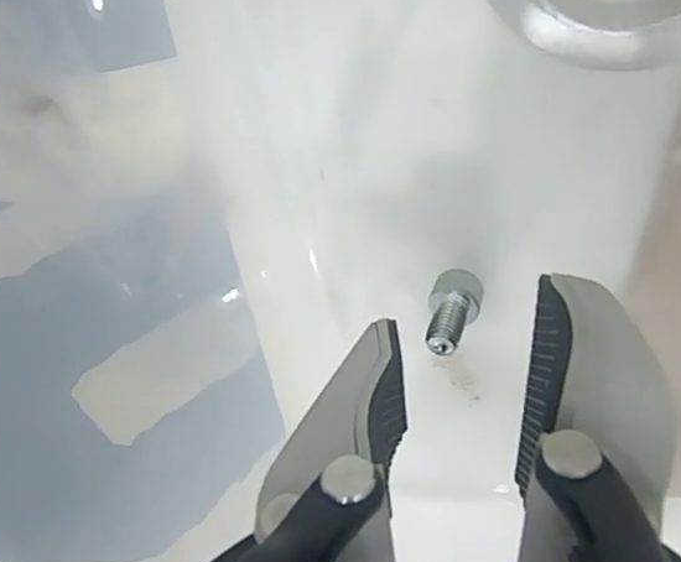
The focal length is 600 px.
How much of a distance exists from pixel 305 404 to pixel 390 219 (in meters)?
0.076

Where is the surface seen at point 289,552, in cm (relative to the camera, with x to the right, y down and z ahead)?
(-0.6, 3.6, 7.7)

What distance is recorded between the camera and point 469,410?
0.171 m

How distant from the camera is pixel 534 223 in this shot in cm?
12.8

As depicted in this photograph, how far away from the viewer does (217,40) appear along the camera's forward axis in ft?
0.400

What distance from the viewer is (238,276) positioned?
0.522 feet

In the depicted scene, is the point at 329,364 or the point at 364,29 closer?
the point at 364,29

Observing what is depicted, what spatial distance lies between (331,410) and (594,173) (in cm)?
7.1

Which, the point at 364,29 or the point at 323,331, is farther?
the point at 323,331

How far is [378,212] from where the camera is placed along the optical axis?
0.451 feet

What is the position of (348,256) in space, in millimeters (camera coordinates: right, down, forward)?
(4, -6, 147)

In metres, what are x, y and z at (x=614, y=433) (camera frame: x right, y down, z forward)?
(0.045, 0.025, 0.089)

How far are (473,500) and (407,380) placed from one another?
0.063m

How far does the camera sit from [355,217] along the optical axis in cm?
14.0

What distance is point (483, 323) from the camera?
0.489ft

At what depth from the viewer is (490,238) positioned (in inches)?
5.24

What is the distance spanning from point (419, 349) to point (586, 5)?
0.309 feet

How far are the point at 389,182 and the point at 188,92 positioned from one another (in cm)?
4.5

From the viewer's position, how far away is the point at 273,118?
0.130 m

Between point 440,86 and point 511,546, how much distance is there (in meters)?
0.176

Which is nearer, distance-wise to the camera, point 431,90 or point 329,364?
point 431,90
